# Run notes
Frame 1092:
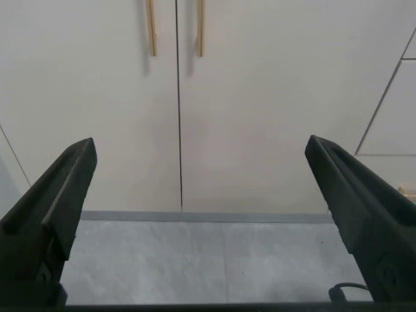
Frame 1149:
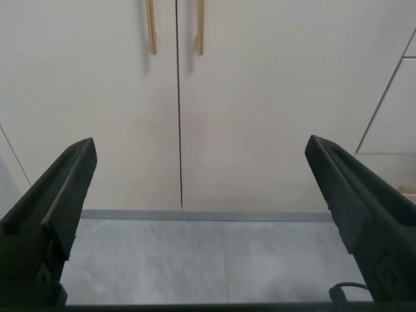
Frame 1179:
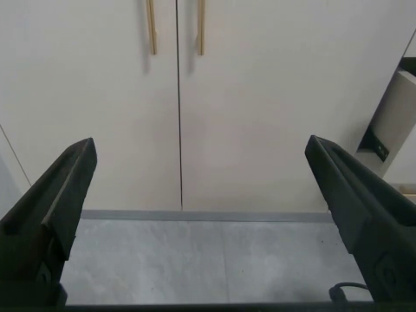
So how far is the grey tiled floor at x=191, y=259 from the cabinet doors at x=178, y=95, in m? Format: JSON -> {"result_m": 0.466}
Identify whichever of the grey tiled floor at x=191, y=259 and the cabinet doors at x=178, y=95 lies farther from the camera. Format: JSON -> {"result": "grey tiled floor"}
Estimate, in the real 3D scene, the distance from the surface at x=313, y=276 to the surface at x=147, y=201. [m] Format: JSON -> {"result_m": 0.485}
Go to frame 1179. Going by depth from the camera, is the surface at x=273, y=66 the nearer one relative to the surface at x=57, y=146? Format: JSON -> {"result": true}
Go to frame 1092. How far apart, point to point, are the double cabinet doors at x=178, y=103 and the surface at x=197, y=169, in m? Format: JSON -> {"result_m": 0.185}
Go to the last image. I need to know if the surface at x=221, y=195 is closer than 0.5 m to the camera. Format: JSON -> {"result": false}
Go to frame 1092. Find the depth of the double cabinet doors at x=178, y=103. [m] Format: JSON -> {"result_m": 0.558}
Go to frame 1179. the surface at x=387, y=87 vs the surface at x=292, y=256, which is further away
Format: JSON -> {"result": "surface at x=292, y=256"}
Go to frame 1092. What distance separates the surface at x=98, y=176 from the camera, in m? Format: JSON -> {"result_m": 0.687}
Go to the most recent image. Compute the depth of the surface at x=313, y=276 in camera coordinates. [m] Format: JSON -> {"result_m": 0.774}
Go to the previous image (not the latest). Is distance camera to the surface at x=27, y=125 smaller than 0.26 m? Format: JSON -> {"result": false}
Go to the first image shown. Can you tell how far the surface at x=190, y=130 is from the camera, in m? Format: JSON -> {"result_m": 0.602}
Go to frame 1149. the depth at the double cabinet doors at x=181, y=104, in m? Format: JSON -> {"result_m": 0.559}
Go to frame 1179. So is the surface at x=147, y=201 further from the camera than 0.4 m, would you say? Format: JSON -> {"result": true}
